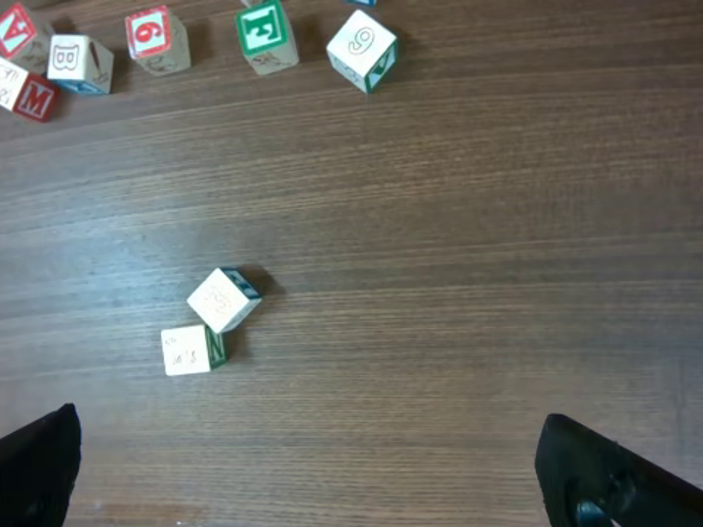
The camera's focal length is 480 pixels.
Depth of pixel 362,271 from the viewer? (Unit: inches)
approximately 12 inches
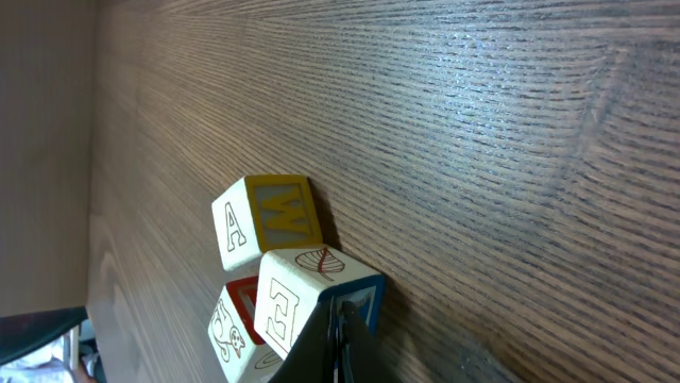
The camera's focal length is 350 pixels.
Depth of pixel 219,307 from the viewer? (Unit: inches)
approximately 5 inches
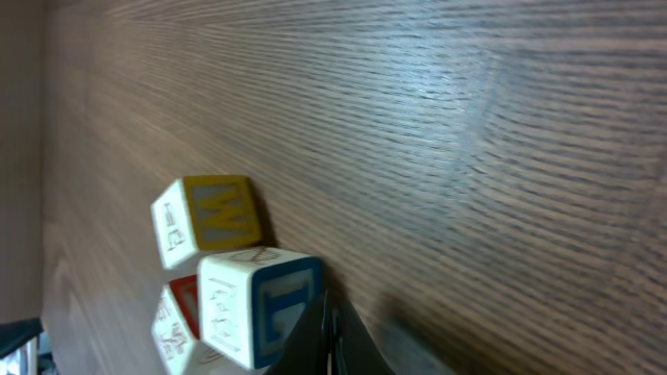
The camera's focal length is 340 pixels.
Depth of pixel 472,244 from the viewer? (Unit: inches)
approximately 3 inches
